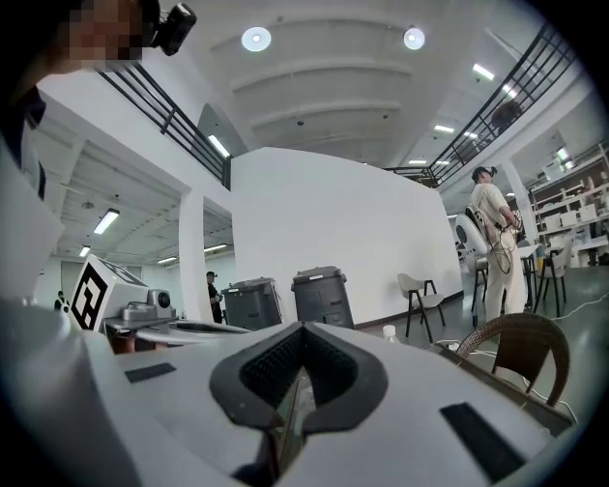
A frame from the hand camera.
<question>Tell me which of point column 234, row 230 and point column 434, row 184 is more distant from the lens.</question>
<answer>point column 434, row 184</answer>
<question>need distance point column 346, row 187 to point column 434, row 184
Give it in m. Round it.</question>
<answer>4.2 m</answer>
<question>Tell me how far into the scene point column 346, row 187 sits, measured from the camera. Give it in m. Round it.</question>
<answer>2.3 m</answer>
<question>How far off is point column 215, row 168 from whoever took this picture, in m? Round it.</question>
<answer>2.4 m</answer>
